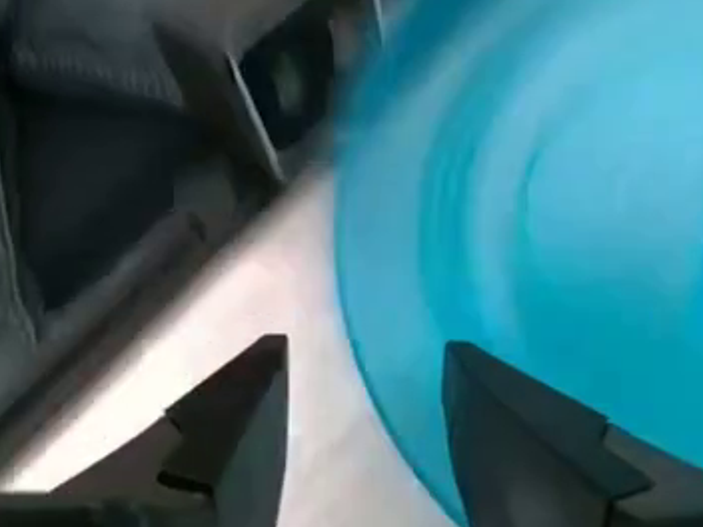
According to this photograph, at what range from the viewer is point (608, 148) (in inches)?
6.05

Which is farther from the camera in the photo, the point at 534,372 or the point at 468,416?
the point at 534,372

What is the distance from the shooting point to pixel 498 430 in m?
0.082

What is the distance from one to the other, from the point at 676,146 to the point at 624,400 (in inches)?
2.46

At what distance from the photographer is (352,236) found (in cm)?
15.0

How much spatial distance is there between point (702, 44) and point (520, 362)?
0.097m

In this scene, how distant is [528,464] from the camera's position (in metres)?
0.074

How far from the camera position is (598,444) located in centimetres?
7.1

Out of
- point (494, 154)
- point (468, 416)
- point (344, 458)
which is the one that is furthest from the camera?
point (494, 154)

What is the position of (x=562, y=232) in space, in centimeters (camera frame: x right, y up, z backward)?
(4.6, 0.7, -14.5)

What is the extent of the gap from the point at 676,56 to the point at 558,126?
0.037 m

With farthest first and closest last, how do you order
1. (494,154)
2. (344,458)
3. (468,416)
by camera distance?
(494,154)
(344,458)
(468,416)

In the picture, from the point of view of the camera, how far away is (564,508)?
0.219ft

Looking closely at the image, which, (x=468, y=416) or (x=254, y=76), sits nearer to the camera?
(x=468, y=416)

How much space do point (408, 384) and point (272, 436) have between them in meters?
0.050

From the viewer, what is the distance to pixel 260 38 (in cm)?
13.0

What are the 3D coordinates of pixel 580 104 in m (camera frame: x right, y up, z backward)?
(0.055, 0.039, -0.161)

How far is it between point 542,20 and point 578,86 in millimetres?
25

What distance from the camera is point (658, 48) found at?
16.7cm

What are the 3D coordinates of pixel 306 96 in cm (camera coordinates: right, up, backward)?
(-1.0, 3.8, -14.8)

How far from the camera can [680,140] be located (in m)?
0.153

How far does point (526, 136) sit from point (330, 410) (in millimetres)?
80

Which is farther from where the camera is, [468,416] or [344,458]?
[344,458]
